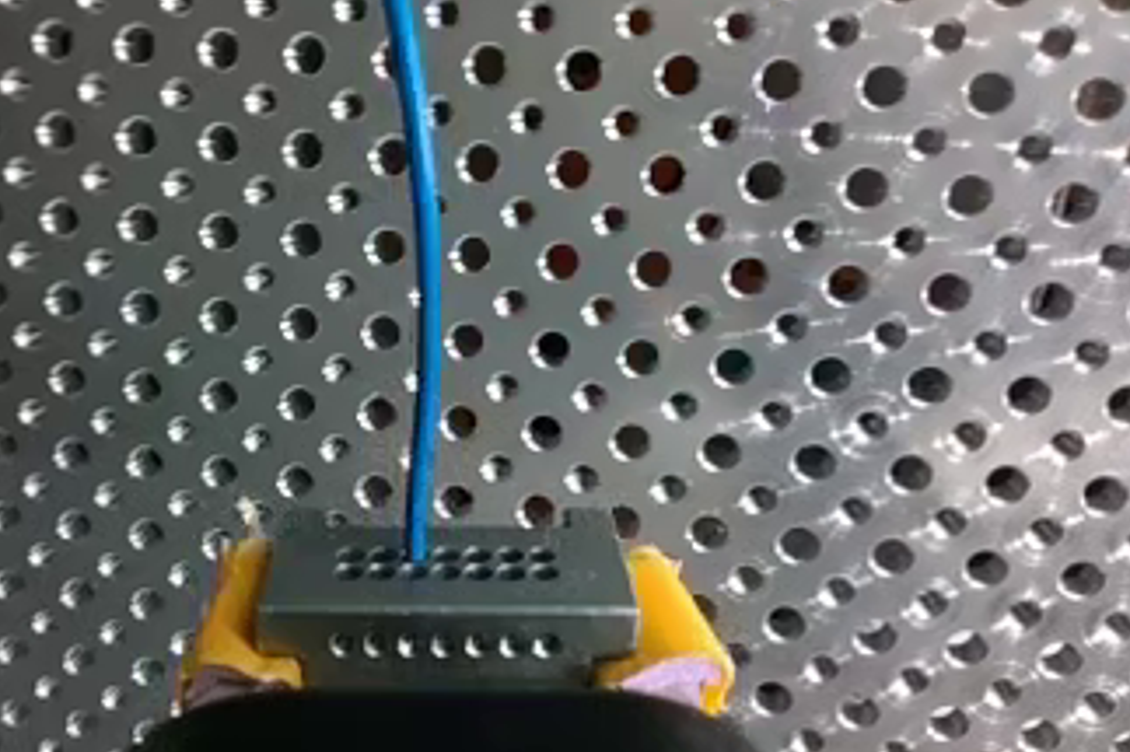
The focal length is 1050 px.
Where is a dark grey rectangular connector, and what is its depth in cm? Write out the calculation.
Position in the image: (502, 617)
Endpoints: (264, 599), (634, 599)
Size in pixels = 634 − 264 = 370 px
True size ≈ 4.3 cm
Depth = focal length × true size ÷ size in pixels = 1050 × 4.3 ÷ 370 = 12.2 cm
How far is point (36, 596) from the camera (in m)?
0.29
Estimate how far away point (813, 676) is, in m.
0.25
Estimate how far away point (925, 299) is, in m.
0.22
